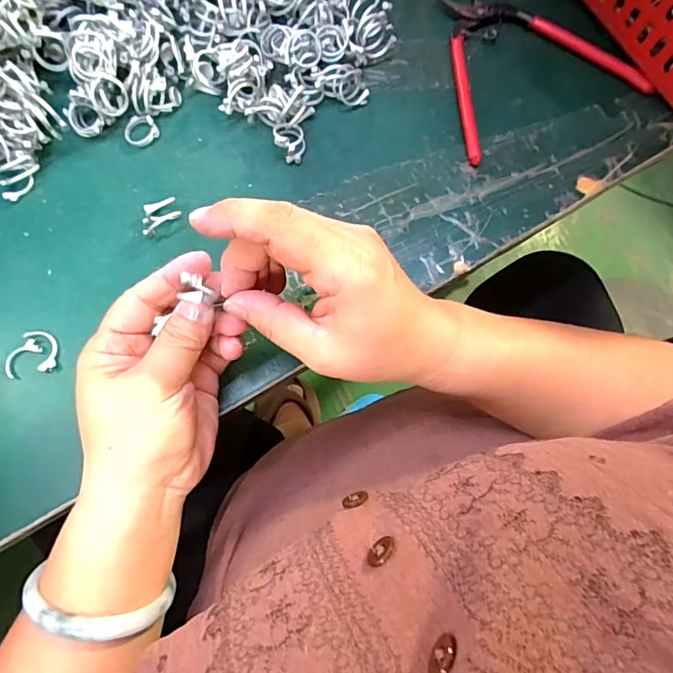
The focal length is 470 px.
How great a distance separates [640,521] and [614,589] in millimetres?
26

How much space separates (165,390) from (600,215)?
3.825 feet

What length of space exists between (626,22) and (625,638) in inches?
14.97

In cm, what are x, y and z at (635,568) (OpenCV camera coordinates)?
(9.0, 7.0, 14.0)

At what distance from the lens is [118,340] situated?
231 mm

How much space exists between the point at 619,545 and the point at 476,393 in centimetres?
10.5

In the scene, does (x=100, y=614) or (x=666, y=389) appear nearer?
(x=100, y=614)

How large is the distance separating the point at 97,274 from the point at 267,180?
0.13 metres

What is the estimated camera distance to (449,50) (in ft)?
1.14

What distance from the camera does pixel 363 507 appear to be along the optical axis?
207 millimetres

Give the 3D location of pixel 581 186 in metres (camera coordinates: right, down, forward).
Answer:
(0.171, -0.104, 0.327)

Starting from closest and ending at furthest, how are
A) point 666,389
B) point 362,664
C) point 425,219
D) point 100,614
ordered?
1. point 362,664
2. point 100,614
3. point 666,389
4. point 425,219

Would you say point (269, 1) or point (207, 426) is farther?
point (269, 1)

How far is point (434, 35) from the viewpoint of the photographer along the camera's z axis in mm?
353

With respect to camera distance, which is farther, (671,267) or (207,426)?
(671,267)

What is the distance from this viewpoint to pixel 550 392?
24.9cm

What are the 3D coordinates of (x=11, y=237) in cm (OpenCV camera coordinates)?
(-21.0, -6.4, 30.8)

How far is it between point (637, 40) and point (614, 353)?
233 millimetres

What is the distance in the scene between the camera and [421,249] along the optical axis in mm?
312

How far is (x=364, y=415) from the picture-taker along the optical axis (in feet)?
1.15

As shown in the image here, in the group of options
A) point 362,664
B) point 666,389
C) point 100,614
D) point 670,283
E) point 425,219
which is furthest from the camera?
point 670,283

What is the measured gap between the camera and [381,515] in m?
0.20

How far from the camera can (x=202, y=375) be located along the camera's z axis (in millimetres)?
261
